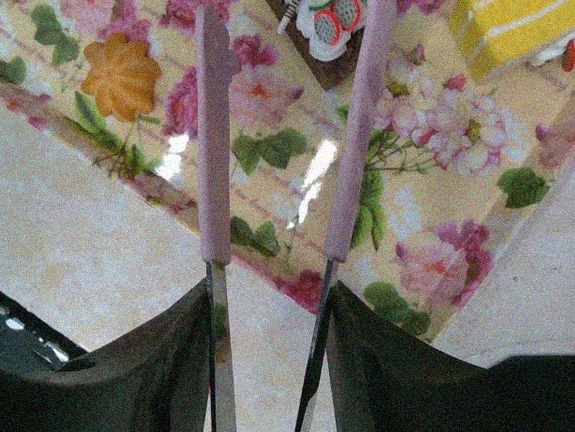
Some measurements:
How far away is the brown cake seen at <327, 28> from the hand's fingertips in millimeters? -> about 97 mm
